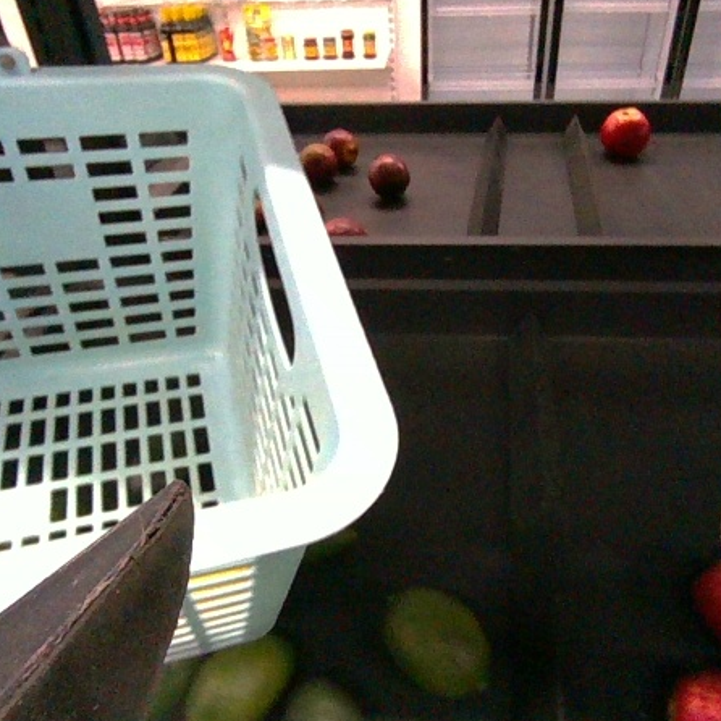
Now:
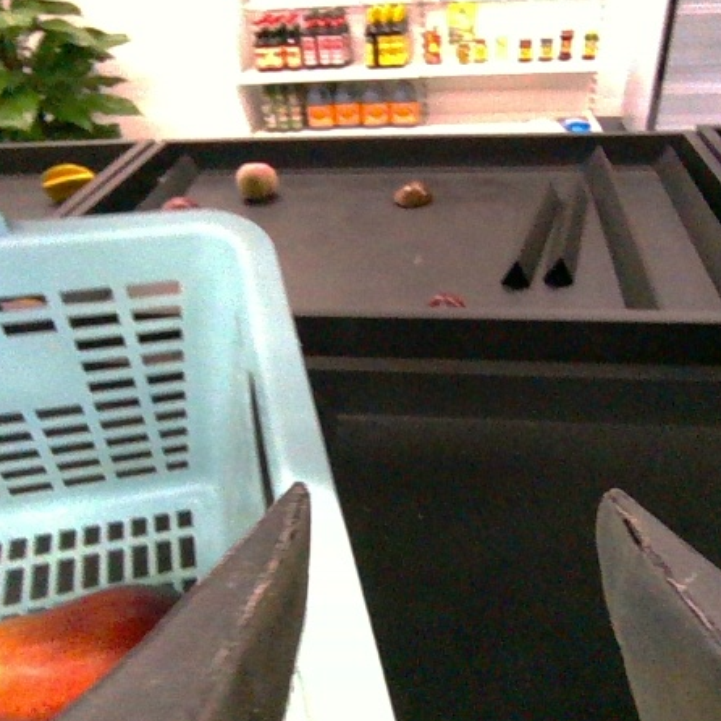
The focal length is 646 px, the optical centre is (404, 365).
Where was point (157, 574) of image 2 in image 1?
[169, 423]
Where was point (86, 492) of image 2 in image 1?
[101, 354]
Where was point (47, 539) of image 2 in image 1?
[67, 394]
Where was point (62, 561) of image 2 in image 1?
[82, 413]
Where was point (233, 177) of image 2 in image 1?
hidden
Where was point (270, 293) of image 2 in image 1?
[271, 124]
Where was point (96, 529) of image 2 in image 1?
[111, 387]
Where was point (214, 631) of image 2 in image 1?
on the gripper
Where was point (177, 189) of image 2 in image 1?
hidden
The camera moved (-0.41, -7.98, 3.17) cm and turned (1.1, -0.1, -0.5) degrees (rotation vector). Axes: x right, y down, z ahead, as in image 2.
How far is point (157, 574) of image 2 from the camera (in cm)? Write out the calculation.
Same point in image 1: (169, 423)
Lens distortion: small
Corrected for the turn = (169, 423) rotated by (-1.1, 0.1, 0.5) degrees = (169, 433)
Parallax in y = 433 - 574 = -141 px
Pixels from centre = 433 - 365 = 68 px
Depth = (focal length × move down - pixels from centre × move ahead) / parallax = (646 × (-7.98) - 68 × 3.17) / (-141) = (-5155.08 - 215.56) / (-141) = -5370.64 / (-141) = 38.1 cm
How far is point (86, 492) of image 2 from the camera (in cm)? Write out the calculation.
Same point in image 1: (101, 354)
Lens distortion: small
Corrected for the turn = (101, 354) rotated by (-1.1, 0.1, 0.5) degrees = (102, 364)
Parallax in y = 364 - 492 = -128 px
Pixels from centre = 364 - 365 = -1 px
Depth = (focal length × move down - pixels from centre × move ahead) / parallax = (646 × (-7.98) - (-1) × 3.17) / (-128) = (-5155.08 - (-3.17)) / (-128) = -5151.91 / (-128) = 40.2 cm
